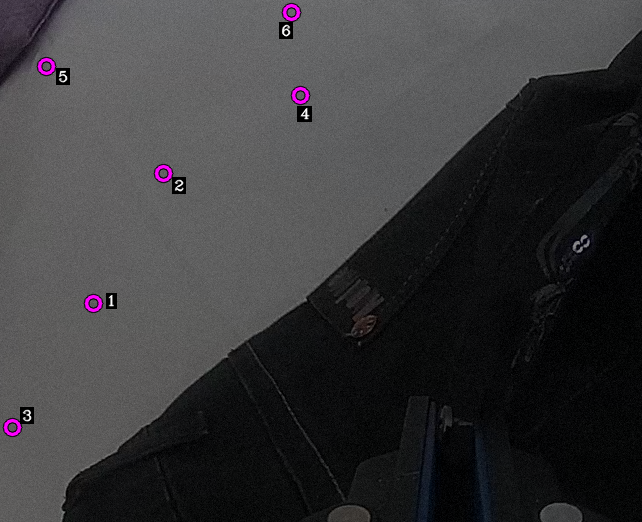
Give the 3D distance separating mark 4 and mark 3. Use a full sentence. The Euclidean distance from mark 4 to mark 3 measures 24.2 cm.
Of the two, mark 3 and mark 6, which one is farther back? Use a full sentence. Comparing mark 6 and mark 3, the more distant object is mark 6.
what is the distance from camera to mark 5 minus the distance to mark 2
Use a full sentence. The range offset of mark 5 beyond mark 2 is 19.2 cm.
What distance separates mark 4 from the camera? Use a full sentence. The camera sees mark 4 at a depth of 28.7 cm.
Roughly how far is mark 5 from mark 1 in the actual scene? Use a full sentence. Measured point to point, mark 5 and mark 1 are 35.6 cm apart.
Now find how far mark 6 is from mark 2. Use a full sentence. The estimated distance from mark 6 to mark 2 is 14.4 cm.
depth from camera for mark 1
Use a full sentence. The camera is separated from mark 1 by 27.0 cm.
